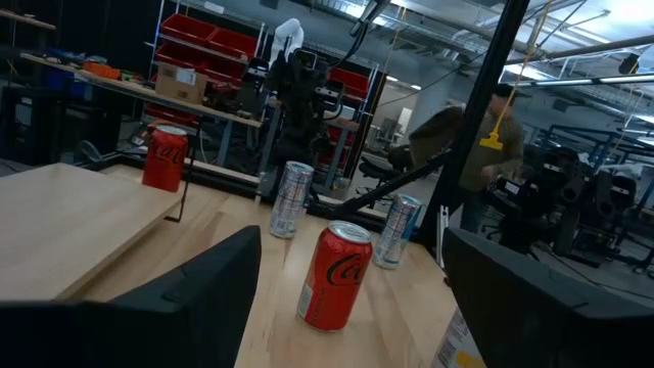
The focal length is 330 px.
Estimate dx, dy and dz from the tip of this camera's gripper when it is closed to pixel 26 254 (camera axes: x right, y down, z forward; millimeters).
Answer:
(-288, 42, 191)

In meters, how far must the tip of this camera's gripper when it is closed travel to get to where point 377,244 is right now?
0.538

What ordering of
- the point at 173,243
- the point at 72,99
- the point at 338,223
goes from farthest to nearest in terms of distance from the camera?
the point at 72,99, the point at 173,243, the point at 338,223

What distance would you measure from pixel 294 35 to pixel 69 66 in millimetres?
1928

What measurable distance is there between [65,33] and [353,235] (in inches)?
176.39

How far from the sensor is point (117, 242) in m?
0.360

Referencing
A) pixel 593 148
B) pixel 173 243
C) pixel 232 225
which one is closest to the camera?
pixel 173 243

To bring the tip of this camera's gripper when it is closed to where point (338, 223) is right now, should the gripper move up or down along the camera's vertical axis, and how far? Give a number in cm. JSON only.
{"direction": "down", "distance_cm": 2.4}

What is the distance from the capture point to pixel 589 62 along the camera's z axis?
175.42 inches

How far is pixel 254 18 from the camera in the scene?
15.079 ft

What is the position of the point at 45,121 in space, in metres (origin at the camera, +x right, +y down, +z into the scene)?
(-2.467, -0.577, 2.845)

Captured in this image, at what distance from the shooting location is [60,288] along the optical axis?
0.275m

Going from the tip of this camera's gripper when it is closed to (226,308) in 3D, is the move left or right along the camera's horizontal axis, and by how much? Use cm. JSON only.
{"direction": "left", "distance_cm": 3.3}

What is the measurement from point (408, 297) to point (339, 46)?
4771 millimetres

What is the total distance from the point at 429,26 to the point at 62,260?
5.310 m

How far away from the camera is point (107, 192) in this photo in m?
0.462

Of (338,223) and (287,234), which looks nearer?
(338,223)

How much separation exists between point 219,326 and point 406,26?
5369mm

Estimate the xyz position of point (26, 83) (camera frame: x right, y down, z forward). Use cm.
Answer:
(-278.2, -95.6, 300.7)

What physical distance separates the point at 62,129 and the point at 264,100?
1807 mm

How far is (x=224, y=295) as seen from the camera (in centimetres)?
7.3

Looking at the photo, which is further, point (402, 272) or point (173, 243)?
point (402, 272)

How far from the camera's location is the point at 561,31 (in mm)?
4191

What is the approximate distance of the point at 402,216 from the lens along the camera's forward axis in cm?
59.5

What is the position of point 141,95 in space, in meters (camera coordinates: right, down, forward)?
(-1.565, -0.766, 2.738)

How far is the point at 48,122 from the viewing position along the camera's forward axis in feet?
9.369

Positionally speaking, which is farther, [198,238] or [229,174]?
[229,174]
